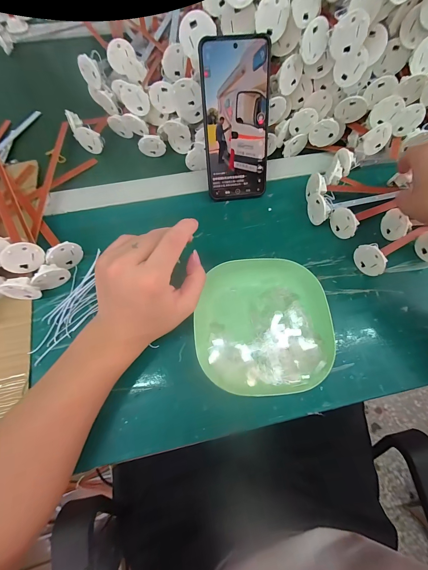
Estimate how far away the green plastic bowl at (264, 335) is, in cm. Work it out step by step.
Edges: (193, 327), (333, 327)
Physical span ≈ 15.4 cm
Span in the image = 333 - 193 = 140 px
Focal length ≈ 260 px
Distance from the camera = focal length * physical span / span in the image = 260 * 15.4 / 140 = 28.6 cm
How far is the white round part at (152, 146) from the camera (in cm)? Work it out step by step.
Edges: (138, 146), (166, 146)
Physical span ≈ 4.2 cm
Span in the image = 166 - 138 = 28 px
Distance from the camera = focal length * physical span / span in the image = 260 * 4.2 / 28 = 39.0 cm
